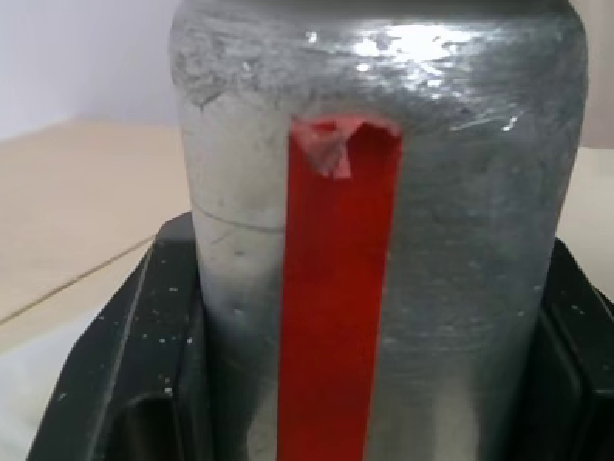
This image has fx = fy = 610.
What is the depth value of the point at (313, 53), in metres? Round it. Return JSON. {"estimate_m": 0.05}
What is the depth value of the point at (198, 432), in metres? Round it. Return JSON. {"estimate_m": 0.07}
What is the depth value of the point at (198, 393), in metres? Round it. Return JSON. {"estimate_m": 0.07}
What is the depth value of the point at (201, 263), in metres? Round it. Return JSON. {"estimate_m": 0.07}
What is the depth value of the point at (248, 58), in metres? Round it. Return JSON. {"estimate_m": 0.06}
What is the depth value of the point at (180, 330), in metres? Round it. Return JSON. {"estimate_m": 0.07}
